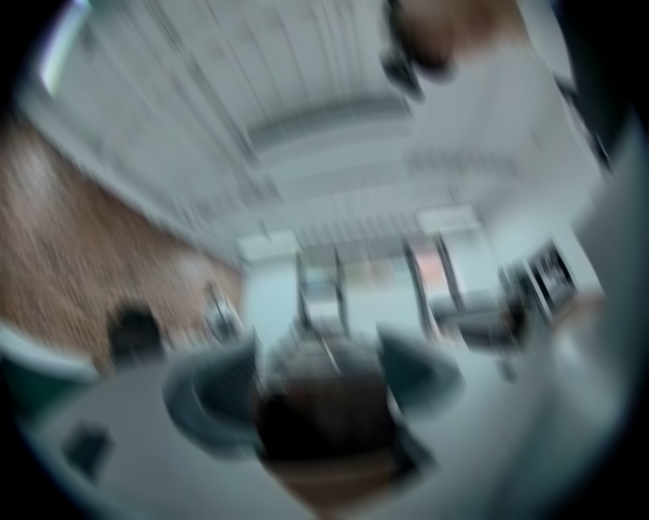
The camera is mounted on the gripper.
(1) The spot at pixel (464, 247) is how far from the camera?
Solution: 9.5 feet
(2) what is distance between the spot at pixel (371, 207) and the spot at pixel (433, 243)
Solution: 6.8 feet
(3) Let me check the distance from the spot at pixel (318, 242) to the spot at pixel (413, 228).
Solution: 7.2 feet
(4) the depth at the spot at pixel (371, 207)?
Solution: 8.7 feet
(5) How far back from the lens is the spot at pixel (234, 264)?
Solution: 11.4 feet
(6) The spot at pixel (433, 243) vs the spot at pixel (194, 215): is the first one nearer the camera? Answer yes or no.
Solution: no
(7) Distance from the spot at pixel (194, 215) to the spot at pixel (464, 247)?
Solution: 18.0 feet
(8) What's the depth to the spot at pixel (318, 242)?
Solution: 11.5 feet
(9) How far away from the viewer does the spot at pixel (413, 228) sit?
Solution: 10.3 feet
